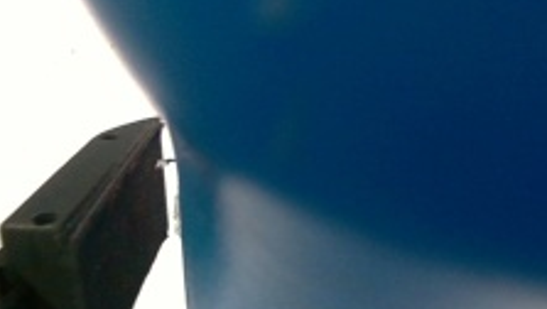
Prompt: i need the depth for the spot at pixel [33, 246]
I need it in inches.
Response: That's 2.7 inches.

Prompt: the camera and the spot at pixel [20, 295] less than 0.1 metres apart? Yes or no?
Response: Yes.

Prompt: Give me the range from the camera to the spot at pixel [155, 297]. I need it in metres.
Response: Roughly 0.168 metres.

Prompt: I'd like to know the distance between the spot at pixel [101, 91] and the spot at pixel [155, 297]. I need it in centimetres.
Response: roughly 10.3 centimetres

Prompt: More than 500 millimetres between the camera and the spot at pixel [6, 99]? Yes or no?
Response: No.

